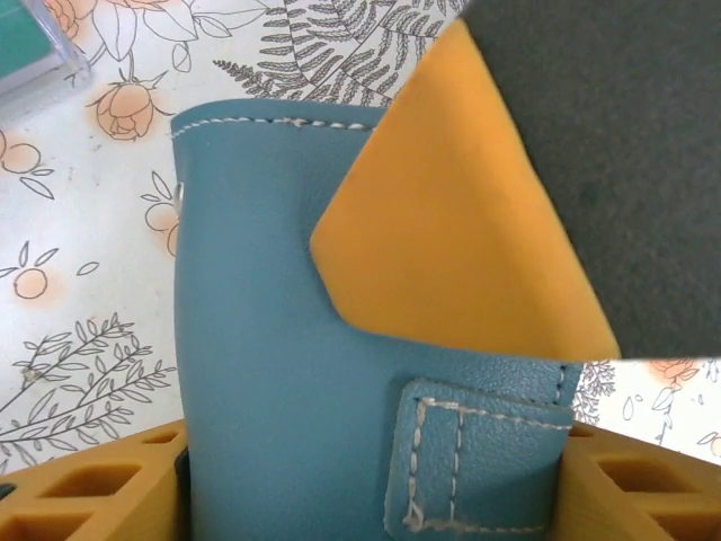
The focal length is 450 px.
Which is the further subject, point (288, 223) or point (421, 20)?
point (421, 20)

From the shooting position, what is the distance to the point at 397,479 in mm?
67

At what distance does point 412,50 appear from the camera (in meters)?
0.17

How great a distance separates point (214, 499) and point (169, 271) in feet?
0.26

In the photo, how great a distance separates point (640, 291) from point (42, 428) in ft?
0.46

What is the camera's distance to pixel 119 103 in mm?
136

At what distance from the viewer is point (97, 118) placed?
0.440ft

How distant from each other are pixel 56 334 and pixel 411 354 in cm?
10.7

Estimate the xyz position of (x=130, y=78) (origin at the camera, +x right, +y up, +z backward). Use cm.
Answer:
(-7.1, 6.1, -13.8)

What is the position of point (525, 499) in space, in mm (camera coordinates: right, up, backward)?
(27, -37, -71)

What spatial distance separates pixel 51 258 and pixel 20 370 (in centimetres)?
3.1

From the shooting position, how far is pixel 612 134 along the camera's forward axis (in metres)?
0.04

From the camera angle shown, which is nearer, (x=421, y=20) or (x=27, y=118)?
(x=27, y=118)

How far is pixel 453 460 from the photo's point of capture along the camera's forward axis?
67mm

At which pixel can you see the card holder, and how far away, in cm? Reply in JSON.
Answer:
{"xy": [270, 338], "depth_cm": 6.9}

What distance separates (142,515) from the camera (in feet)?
0.20

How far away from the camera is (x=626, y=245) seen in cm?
4.0

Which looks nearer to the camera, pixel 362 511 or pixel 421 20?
pixel 362 511
